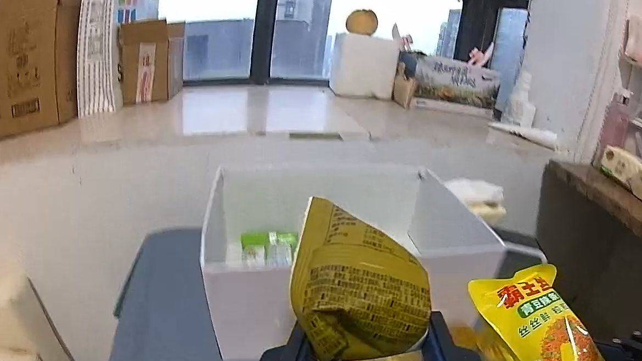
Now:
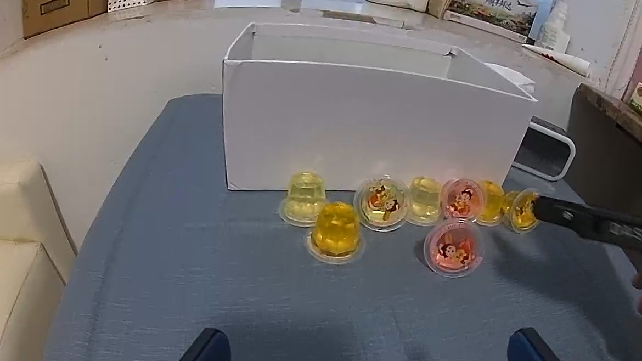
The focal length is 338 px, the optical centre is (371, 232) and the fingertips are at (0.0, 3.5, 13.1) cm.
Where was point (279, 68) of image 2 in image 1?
[255, 276]
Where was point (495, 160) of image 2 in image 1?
[467, 307]
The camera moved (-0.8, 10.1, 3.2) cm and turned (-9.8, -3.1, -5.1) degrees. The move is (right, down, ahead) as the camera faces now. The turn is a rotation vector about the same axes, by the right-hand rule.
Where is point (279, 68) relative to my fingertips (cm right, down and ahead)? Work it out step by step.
Same point in image 1: (255, 276)
Lens distortion: too large to triangulate
Depth by eye ≈ 21.9 cm
Right of the camera ≈ -6.7 cm
Down from the camera ≈ -11.9 cm
Offset = (right, down, depth) - fingertips = (-6.7, -11.9, 21.9) - (0.0, 3.5, 13.1) = (-6.7, -15.4, 8.8) cm
Between the fingers? no
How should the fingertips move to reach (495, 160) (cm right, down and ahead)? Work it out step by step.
Same point in image 1: (467, 307)
Lens distortion: too large to triangulate
Depth by eye ≈ 32.4 cm
Right of the camera ≈ 12.7 cm
Down from the camera ≈ -7.4 cm
Offset = (right, down, depth) - fingertips = (12.7, -7.4, 32.4) - (0.0, 3.5, 13.1) = (12.7, -10.9, 19.3) cm
Between the fingers? no
